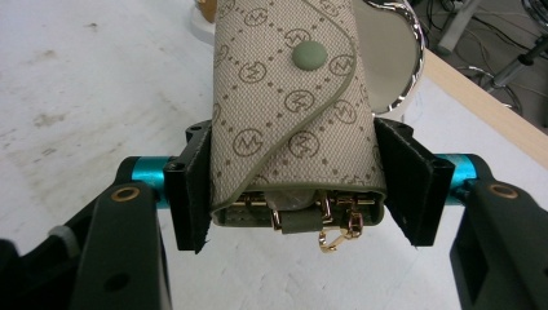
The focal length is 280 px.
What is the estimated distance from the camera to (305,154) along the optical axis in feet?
0.295

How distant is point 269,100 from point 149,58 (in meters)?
0.229

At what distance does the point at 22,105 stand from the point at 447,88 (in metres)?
0.448

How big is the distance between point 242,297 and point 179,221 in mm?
134

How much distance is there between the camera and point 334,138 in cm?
9.2

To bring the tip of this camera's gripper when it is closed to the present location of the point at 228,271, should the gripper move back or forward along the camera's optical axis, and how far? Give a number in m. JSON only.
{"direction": "forward", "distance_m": 0.084}

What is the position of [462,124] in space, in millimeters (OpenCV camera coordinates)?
(203, -32, 300)

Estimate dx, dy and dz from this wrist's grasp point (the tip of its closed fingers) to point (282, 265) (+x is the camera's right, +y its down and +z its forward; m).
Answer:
(-0.002, 0.074, 0.092)

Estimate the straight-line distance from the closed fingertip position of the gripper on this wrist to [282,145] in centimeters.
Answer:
2.5

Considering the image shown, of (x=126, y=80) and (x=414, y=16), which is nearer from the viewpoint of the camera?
(x=414, y=16)

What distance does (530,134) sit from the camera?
33.9cm

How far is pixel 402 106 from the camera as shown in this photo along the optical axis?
0.172 meters

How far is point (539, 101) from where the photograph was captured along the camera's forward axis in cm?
119.8

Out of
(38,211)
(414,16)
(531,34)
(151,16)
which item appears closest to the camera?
(414,16)

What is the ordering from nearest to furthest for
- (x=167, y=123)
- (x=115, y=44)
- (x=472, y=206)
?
(x=472, y=206) → (x=167, y=123) → (x=115, y=44)

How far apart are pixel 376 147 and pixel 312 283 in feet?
0.462

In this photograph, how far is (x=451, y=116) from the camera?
0.303 meters

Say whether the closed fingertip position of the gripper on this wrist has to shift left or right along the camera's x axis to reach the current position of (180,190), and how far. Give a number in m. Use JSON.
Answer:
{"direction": "left", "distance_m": 0.034}

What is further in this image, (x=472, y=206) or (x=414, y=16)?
(x=414, y=16)

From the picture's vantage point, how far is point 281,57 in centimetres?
10.1

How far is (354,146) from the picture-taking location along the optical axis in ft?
0.304

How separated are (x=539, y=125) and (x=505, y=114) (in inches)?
43.95

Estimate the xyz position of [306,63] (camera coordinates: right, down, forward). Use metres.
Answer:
(0.012, -0.032, 0.097)

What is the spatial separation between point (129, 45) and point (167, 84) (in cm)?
6.4

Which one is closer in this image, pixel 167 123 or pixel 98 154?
pixel 98 154

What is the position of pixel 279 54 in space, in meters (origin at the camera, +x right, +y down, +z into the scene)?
(0.002, -0.036, 0.101)

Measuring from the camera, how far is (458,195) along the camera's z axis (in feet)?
0.266
